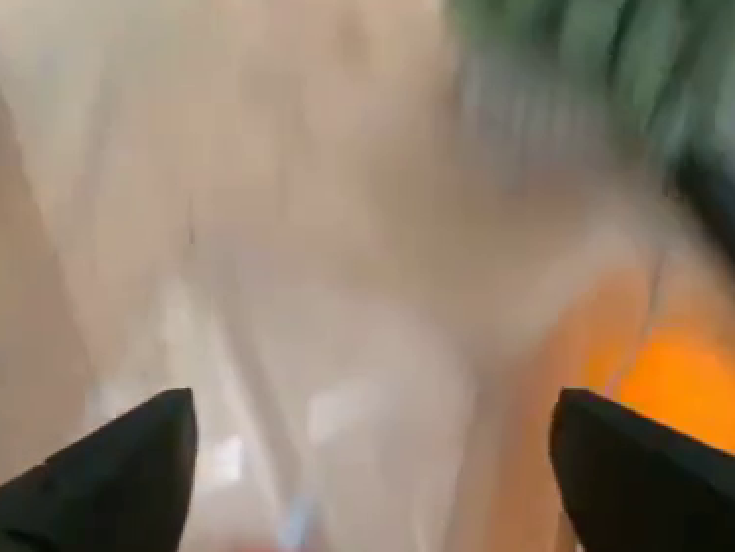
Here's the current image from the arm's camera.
The camera is separated from the surface at (361, 24) by 351 mm.
The surface at (243, 517) lies at roughly 231 mm from the camera.
The distance from the camera to the surface at (381, 121) comes out to 327 mm.
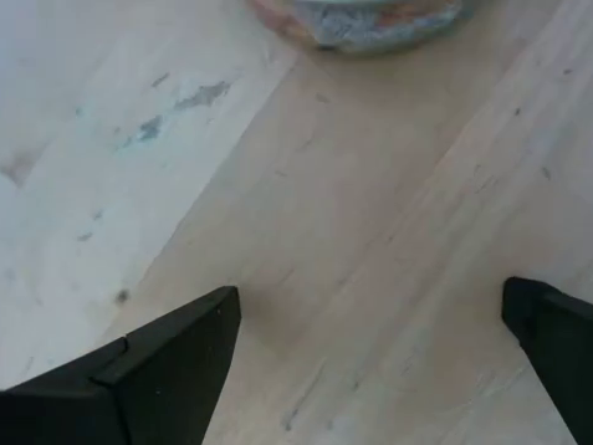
The camera is separated from the surface at (37, 333) by 132 mm.
The surface at (384, 214) lies at roughly 103 mm from the camera.
The distance from the camera to the surface at (465, 108) comes out to 97 mm.
